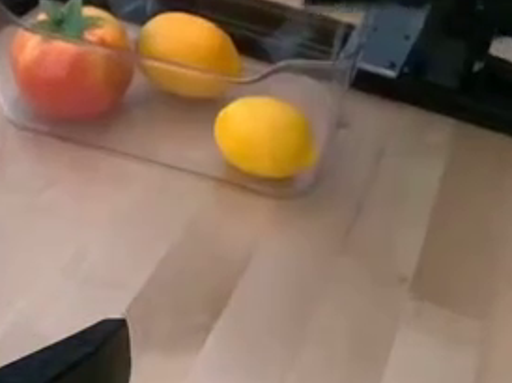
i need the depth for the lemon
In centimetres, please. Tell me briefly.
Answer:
37.6cm or so.
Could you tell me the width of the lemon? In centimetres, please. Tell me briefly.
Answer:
6.5cm wide.
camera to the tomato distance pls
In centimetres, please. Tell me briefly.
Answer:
38.1cm.
